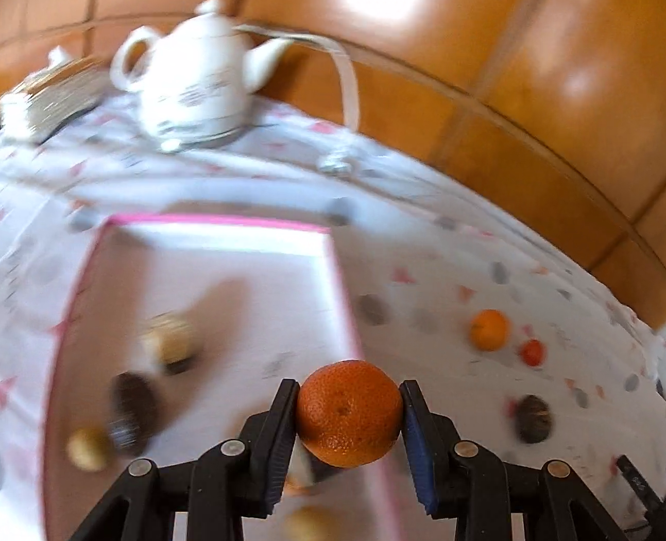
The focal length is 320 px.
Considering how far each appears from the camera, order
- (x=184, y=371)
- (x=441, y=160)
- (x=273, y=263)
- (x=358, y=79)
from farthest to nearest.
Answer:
(x=441, y=160)
(x=358, y=79)
(x=273, y=263)
(x=184, y=371)

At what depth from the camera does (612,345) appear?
0.37 m

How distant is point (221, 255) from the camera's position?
0.816 feet

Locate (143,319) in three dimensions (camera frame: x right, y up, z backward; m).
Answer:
(-0.133, -0.031, -0.190)

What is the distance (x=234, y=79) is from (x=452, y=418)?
421 millimetres

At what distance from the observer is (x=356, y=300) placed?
26.3cm

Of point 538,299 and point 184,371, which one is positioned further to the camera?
point 538,299

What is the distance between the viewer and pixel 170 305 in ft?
0.67

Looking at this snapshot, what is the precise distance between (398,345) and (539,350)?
0.577ft

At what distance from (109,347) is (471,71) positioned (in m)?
0.51

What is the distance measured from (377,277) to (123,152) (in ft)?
1.11

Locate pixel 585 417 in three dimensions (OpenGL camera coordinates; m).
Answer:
(0.309, -0.171, -0.262)

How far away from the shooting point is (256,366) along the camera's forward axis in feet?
0.64

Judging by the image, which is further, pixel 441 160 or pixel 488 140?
pixel 441 160

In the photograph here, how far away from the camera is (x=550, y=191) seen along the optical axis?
420 mm

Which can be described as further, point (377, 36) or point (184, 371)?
point (377, 36)

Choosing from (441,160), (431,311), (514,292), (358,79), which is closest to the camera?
(431,311)

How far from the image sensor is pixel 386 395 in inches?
3.72

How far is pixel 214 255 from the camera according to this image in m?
0.25

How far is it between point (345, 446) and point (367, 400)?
1.6 centimetres

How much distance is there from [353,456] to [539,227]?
1.758 feet

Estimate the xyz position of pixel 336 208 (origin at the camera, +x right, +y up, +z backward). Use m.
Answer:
(0.003, 0.065, -0.324)

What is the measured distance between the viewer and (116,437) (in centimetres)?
11.1
